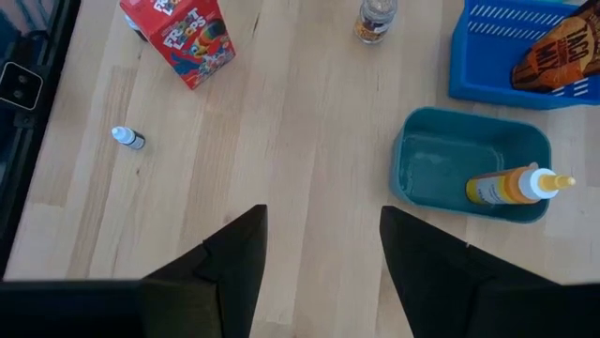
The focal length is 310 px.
depth check: the orange bottle vs the teal bin, which is farther
Answer in a sentence.
Answer: From the camera's viewpoint, the farther of the orange bottle and the teal bin is the teal bin.
Edge to edge, how wide is the orange bottle? Tell me briefly.
Answer: Measured across, the orange bottle comes to 0.034 m.
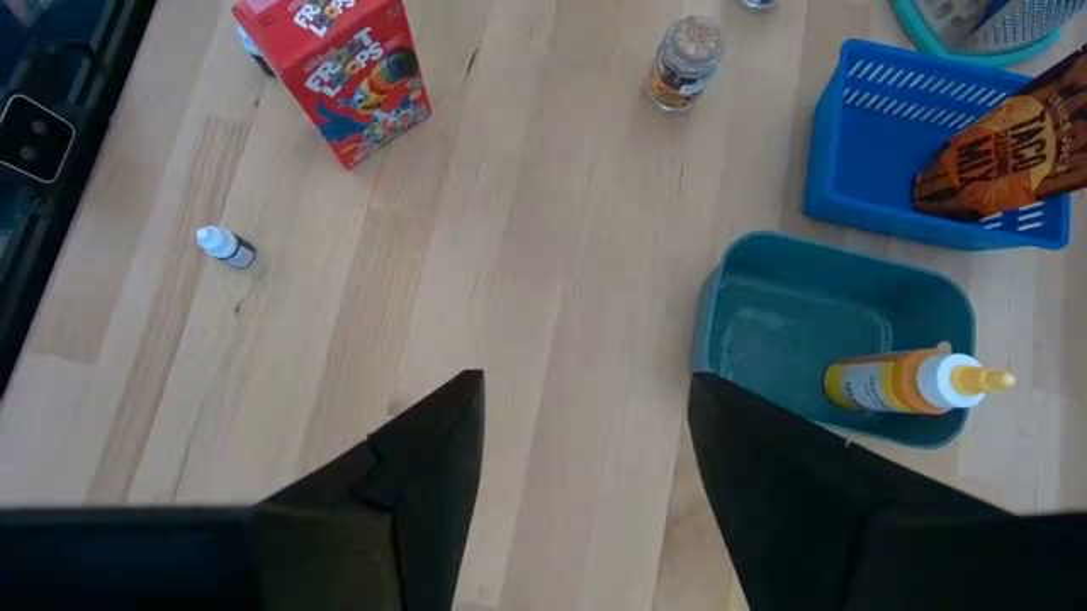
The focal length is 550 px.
depth check: the jar vs the red carton, which is farther
Answer in a sentence.
Answer: From the camera's viewpoint, the farther of the jar and the red carton is the jar.
